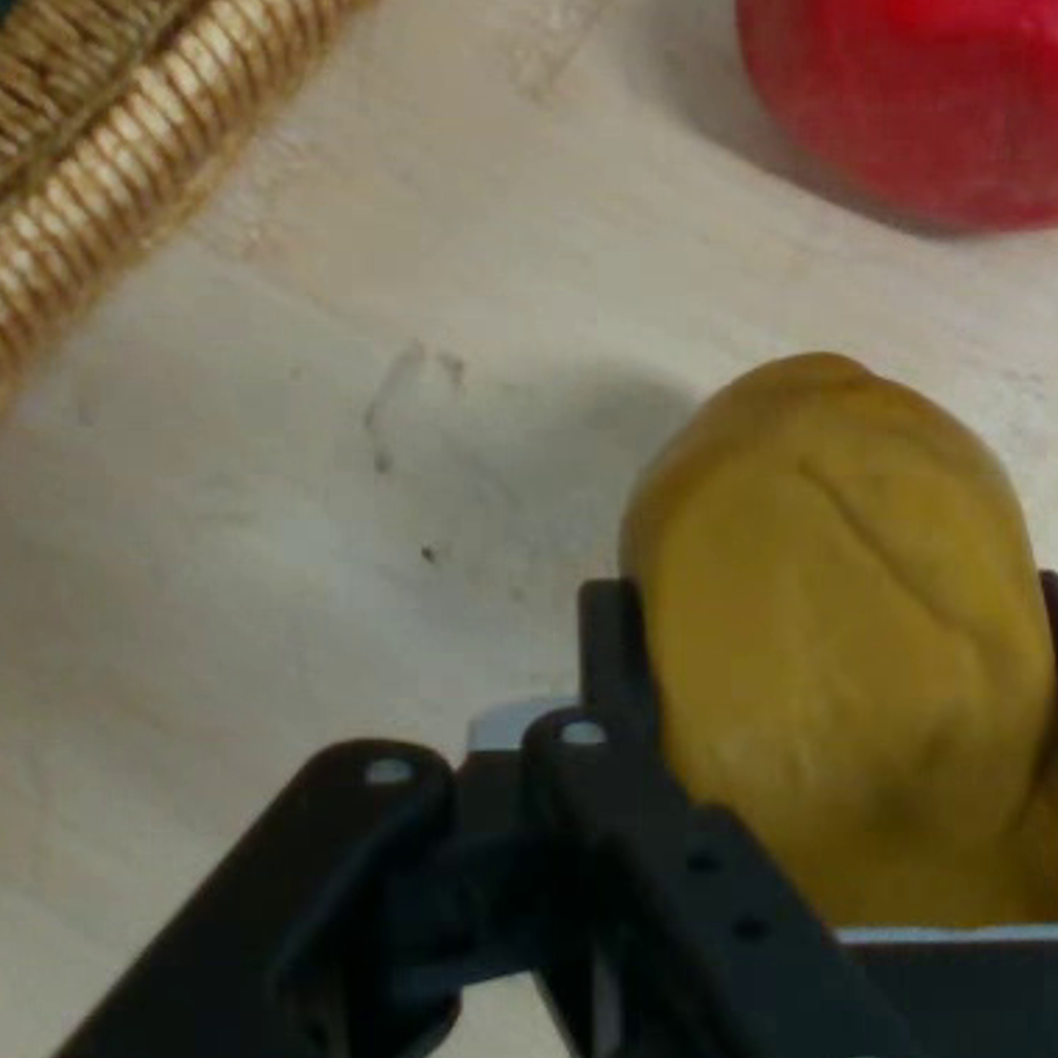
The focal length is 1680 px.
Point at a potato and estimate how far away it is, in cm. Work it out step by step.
Pixel: (855, 643)
Edge pixels: (659, 697), (1047, 611)
Span in the image = √((1047 − 659)² + (697 − 611)²) = 397 px
True span ≈ 4.1 cm
Distance from the camera = focal length × true span ÷ span in the image = 1680 × 4.1 ÷ 397 = 17.4 cm
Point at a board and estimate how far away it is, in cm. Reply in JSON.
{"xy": [219, 727], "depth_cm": 25.2}
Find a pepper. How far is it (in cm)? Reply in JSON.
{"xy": [1025, 1], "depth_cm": 21.6}
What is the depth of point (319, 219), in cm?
26.9
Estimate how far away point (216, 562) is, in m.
0.257
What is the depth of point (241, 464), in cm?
26.0
